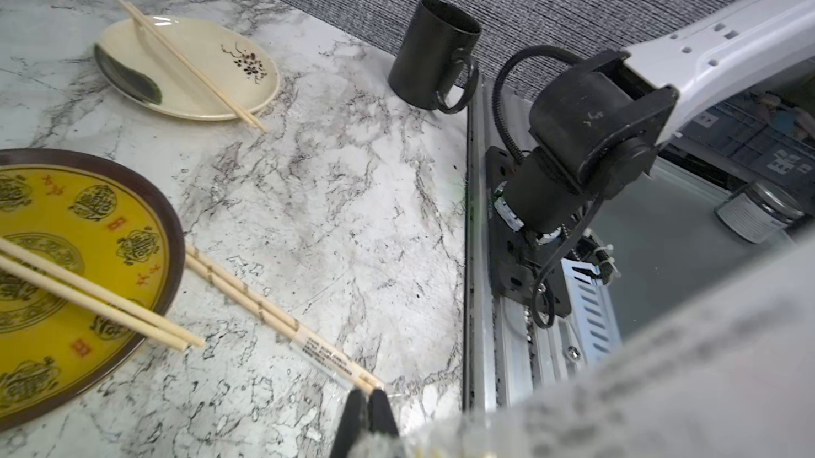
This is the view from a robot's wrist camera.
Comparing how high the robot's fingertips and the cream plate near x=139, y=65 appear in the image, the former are lower.
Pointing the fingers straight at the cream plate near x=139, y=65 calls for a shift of 18.9 cm to the left and 3.9 cm up.
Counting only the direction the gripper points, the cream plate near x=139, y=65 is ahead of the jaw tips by 26.9 cm.
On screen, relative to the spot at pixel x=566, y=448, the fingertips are higher.
